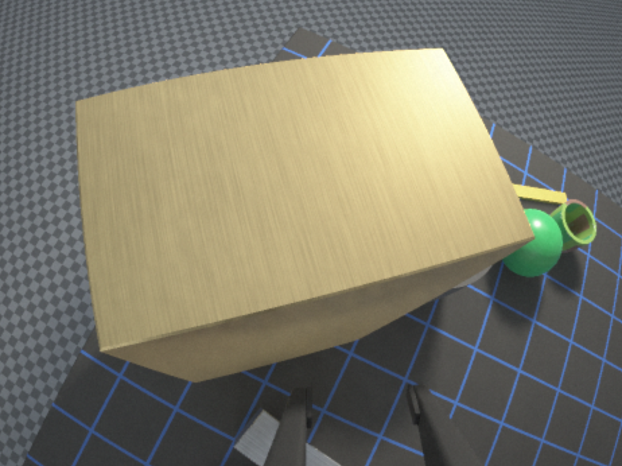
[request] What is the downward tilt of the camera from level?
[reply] 67 deg
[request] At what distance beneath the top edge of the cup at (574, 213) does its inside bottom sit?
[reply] 4 centimeters
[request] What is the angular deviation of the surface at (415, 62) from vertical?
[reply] 90 deg
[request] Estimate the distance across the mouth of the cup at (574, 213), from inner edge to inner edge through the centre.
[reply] 4 centimeters
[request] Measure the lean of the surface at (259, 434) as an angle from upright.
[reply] 90 deg
